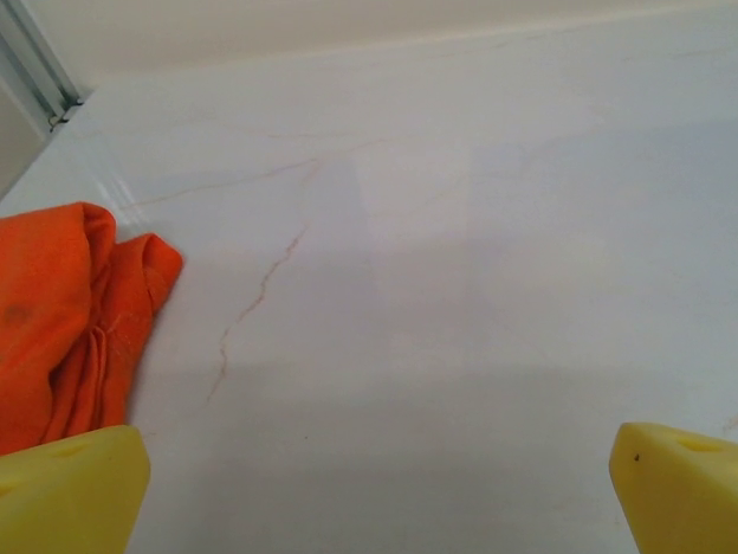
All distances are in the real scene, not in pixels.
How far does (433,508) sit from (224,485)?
2.84 inches

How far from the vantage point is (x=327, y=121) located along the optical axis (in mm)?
315

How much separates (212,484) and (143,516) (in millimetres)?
24

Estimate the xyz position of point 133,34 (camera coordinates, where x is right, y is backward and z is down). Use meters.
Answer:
(-0.205, -0.400, -0.211)

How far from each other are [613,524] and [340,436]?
0.297 feet

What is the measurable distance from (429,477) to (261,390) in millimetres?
73

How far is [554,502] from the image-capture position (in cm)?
14.5

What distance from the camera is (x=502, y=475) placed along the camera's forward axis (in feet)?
0.498

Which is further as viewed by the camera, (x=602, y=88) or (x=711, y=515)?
(x=602, y=88)

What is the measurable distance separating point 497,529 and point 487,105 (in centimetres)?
25.1

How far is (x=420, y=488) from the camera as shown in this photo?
0.153 metres

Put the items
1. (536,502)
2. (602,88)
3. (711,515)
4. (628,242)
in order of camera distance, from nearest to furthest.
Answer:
1. (711,515)
2. (536,502)
3. (628,242)
4. (602,88)

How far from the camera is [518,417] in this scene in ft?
0.538

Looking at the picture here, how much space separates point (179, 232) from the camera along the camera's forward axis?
256 millimetres

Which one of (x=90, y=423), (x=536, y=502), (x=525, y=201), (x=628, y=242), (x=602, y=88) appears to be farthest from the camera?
(x=602, y=88)

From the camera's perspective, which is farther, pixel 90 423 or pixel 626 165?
pixel 626 165

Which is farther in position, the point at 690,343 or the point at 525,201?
the point at 525,201

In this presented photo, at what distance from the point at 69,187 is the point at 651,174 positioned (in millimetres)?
349

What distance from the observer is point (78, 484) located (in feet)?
0.247

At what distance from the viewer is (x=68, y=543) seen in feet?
0.240

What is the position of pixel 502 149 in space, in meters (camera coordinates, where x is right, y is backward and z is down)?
(0.077, -0.268, -0.074)

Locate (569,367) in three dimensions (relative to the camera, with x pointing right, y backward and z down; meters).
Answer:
(0.075, -0.174, 0.034)

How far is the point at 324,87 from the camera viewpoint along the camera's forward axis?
34.9 cm
